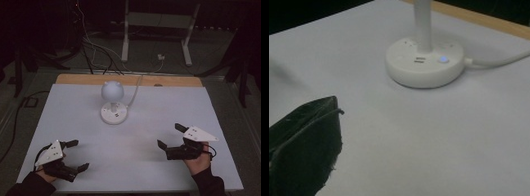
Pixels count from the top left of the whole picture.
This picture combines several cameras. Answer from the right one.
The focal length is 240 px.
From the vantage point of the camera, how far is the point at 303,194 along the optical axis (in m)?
0.071

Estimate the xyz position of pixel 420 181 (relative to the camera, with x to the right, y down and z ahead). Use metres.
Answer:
(0.020, 0.078, 0.228)

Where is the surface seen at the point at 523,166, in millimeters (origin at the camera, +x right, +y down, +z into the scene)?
(121, 66, 224)

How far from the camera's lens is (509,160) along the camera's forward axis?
231 millimetres

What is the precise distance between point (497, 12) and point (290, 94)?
155.1cm

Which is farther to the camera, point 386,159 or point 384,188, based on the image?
point 386,159

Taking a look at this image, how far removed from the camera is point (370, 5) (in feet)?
1.984

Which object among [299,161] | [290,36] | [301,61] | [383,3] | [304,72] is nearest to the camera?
[299,161]

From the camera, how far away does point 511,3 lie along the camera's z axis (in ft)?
5.194

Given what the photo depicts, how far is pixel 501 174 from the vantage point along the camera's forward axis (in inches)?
8.72

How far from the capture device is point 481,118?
279mm

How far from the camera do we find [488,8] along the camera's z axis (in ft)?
5.150

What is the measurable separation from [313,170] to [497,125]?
236 millimetres

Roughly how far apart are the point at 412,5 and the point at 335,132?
0.551 meters

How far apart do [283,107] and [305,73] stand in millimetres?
76

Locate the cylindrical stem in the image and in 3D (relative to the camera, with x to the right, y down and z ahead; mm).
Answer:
[422, 12], at (30, -109, 310)

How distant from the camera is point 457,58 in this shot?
329mm

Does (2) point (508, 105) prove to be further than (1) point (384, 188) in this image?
Yes
